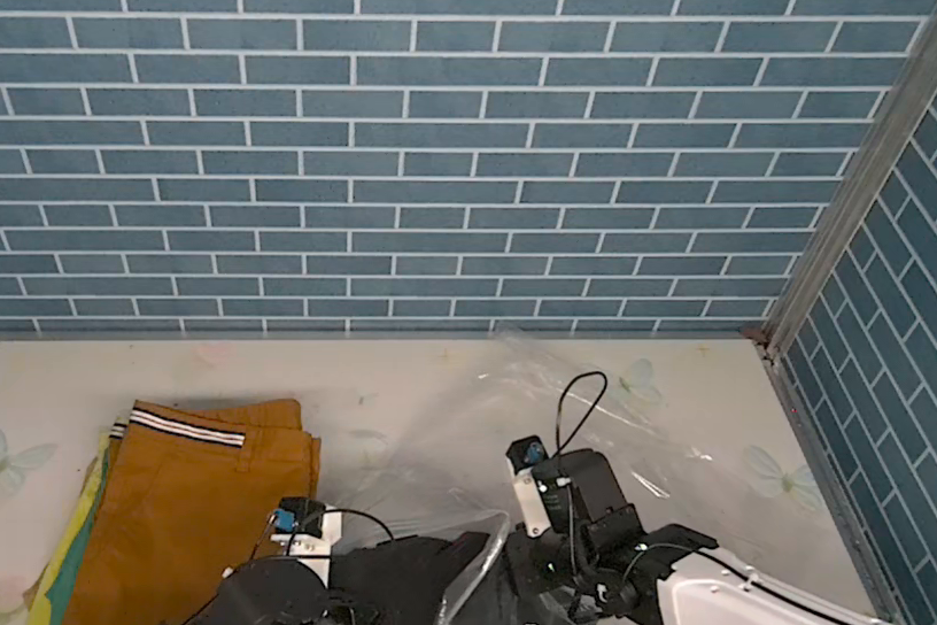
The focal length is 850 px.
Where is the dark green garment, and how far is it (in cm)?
(59, 603), 87.7 cm
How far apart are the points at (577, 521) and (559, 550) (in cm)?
7.1
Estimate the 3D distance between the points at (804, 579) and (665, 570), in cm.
47.5
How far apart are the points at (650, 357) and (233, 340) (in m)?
0.610
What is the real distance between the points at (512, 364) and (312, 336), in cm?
31.2
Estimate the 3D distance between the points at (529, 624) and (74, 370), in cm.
72.0
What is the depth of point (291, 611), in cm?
54.3
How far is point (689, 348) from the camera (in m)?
1.237
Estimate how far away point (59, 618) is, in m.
0.865
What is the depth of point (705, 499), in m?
1.065
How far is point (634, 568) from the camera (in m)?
0.638
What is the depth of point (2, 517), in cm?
104.9
